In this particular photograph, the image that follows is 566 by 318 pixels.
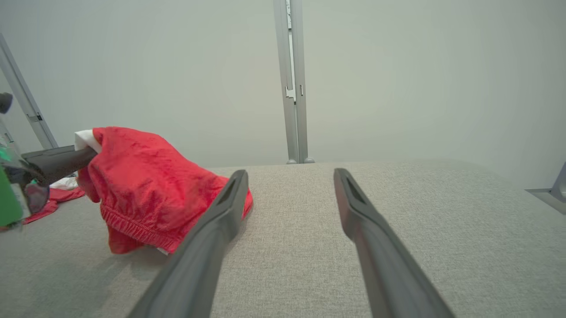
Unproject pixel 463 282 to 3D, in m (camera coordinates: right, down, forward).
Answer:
(0.183, 0.126, 0.213)

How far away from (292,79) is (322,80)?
9.5cm

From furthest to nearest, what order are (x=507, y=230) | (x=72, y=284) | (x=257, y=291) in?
1. (x=507, y=230)
2. (x=72, y=284)
3. (x=257, y=291)

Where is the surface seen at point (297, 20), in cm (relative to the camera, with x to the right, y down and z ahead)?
(4.2, -40.0, 62.4)

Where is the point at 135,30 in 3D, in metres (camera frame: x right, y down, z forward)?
(-0.460, -0.401, 0.659)

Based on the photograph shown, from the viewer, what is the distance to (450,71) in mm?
641

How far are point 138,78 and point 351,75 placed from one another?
0.70 metres

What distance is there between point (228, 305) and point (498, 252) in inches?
12.01

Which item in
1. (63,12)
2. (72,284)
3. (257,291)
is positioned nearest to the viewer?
(257,291)

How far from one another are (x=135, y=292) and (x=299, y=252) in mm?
187

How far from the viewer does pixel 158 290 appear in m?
0.05

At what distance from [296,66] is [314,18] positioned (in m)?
0.14

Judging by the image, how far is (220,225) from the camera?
0.255 ft

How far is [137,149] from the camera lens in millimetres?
243

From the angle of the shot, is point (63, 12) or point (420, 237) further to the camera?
point (63, 12)

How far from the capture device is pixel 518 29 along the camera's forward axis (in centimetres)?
57.5

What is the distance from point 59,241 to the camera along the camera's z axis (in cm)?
31.3

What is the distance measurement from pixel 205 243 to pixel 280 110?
686 mm

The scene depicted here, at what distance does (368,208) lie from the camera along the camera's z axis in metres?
0.08

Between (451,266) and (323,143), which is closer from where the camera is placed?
(451,266)

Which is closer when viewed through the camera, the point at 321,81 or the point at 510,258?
the point at 510,258

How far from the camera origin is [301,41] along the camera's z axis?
646mm

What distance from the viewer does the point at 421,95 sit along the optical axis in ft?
2.22
